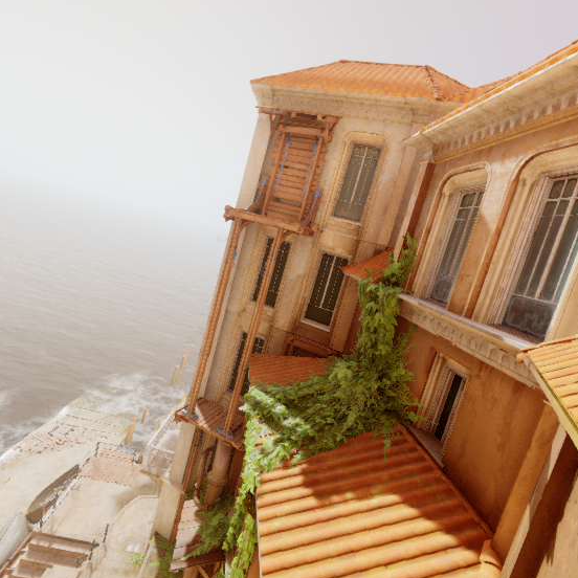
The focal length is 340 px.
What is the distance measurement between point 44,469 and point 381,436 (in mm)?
28146

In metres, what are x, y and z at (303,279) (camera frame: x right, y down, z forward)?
(0.49, -0.37, 12.00)

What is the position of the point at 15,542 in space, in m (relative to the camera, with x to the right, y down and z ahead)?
(-13.82, 12.78, 16.96)

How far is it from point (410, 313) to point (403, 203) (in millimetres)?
4497

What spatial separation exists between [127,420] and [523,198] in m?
38.2

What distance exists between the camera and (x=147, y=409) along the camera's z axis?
34.3 m

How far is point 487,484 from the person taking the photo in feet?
16.6

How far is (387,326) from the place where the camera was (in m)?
8.08

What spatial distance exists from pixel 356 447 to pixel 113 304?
75.6m

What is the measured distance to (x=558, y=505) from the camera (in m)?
3.45

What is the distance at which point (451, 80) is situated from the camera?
12684 millimetres

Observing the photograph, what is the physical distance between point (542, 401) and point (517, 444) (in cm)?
71

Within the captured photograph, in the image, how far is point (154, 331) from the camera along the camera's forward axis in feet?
206

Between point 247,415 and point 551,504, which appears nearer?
point 551,504

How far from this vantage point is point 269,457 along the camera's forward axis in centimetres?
670

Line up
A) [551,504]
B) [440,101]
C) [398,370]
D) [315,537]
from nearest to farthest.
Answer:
[551,504] → [315,537] → [398,370] → [440,101]

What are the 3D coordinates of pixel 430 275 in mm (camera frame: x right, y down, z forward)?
(3352, -319, 7989)

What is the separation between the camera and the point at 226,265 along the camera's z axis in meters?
11.3

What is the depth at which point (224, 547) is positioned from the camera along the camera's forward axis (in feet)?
31.1

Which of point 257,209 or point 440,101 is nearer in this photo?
point 440,101

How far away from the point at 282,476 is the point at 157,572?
1107cm

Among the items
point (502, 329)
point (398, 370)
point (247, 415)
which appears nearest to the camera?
point (502, 329)

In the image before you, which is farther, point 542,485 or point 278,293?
point 278,293
